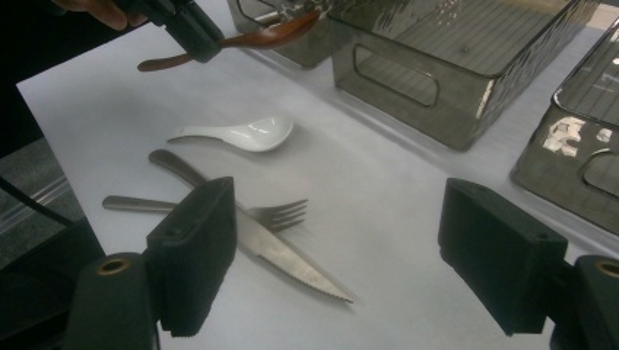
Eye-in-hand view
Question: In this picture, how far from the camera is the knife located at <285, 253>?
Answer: 22cm

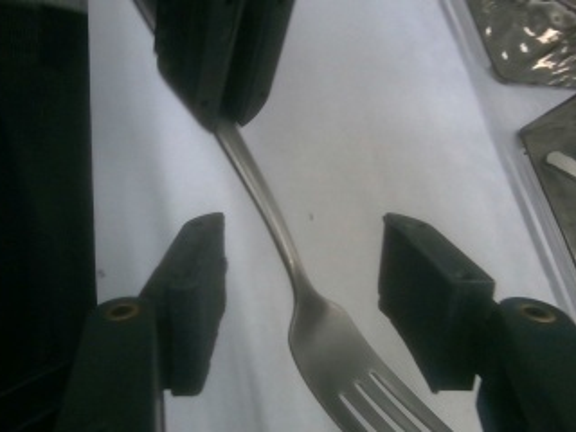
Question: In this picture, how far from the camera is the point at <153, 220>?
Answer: 16cm

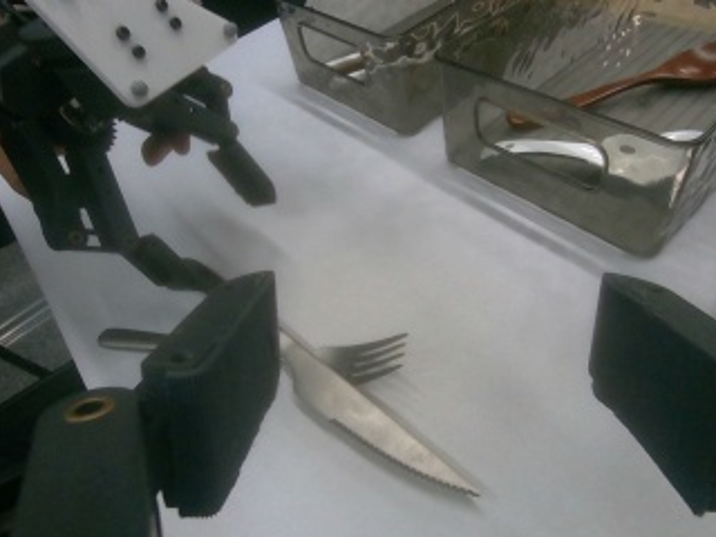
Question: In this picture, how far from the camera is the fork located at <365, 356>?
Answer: 25cm

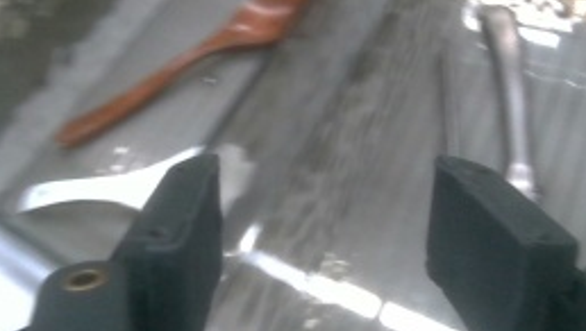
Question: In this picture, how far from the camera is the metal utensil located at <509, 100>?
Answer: 24cm

